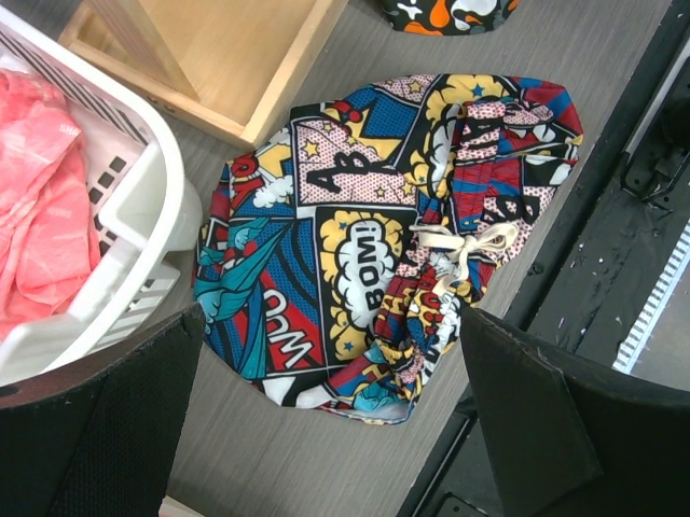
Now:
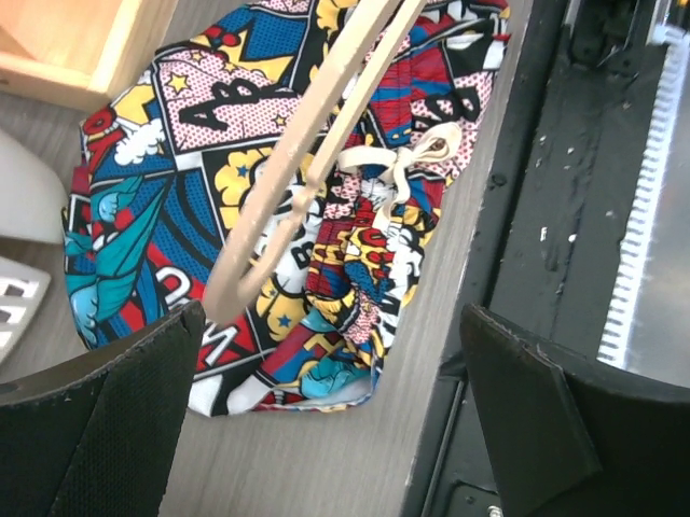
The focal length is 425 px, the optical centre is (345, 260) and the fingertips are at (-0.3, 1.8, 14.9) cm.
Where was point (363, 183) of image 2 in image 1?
[432, 254]
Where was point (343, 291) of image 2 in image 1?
[399, 337]
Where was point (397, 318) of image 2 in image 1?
[434, 365]
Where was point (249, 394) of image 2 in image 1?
[315, 398]
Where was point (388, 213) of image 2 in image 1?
[447, 285]
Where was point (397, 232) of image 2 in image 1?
[449, 299]
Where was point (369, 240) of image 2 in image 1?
[427, 302]
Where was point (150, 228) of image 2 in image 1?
[266, 258]
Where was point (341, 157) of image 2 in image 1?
[421, 236]
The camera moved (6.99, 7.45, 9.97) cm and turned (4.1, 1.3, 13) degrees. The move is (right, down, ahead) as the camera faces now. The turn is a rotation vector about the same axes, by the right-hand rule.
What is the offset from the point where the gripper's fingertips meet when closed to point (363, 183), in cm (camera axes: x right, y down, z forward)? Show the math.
Match in image 1: (432, 254)
Lens distortion: small
Corrected for the turn = (432, 254) rotated by (-4.1, -1.3, -13) degrees = (422, 266)
Shift in y = 266 − 183 = 83 px
Pixels from centre = 266 − 260 = 6 px
Depth = (focal length × move down − pixels from centre × move ahead) ÷ shift = (425 × 7.45 − 6 × 9.97) ÷ 83 = (3166.25 − 59.82) ÷ 83 = 3106.43 ÷ 83 = 37.4 cm
Right of the camera = (x − centre x) × depth ÷ focal length = (363 − 345) × 37.4 ÷ 425 = 1.6 cm
Down from the camera = (y − centre y) × depth ÷ focal length = (183 − 260) × 37.4 ÷ 425 = -6.8 cm
From the fingertips = (right, down, depth) − fingertips = (1.6, -6.8, 37.4) − (-0.3, 1.8, 14.9) = (1.9, -8.6, 22.5) cm
Would closing now pinch that exact spot? no
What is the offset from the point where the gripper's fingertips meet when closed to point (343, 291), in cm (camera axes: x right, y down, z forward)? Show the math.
Match in image 1: (399, 337)
Lens distortion: small
Corrected for the turn = (399, 337) rotated by (-4.1, -1.3, -13) degrees = (410, 355)
Shift in x = 410 − 343 = 67 px
Pixels from centre = 410 − 345 = 65 px
Depth = (focal length × move right − pixels from centre × move ahead) ÷ shift = (425 × 6.99 − 65 × 9.97) ÷ 67 = (2970.75 − 648.05) ÷ 67 = 2322.7 ÷ 67 = 34.7 cm
Right of the camera = (x − centre x) × depth ÷ focal length = (343 − 345) × 34.7 ÷ 425 = -0.2 cm
Down from the camera = (y − centre y) × depth ÷ focal length = (291 − 260) × 34.7 ÷ 425 = 2.5 cm
From the fingertips = (right, down, depth) − fingertips = (-0.2, 2.5, 34.7) − (-0.3, 1.8, 14.9) = (0.1, 0.7, 19.8) cm
Would closing now pinch that exact spot? no
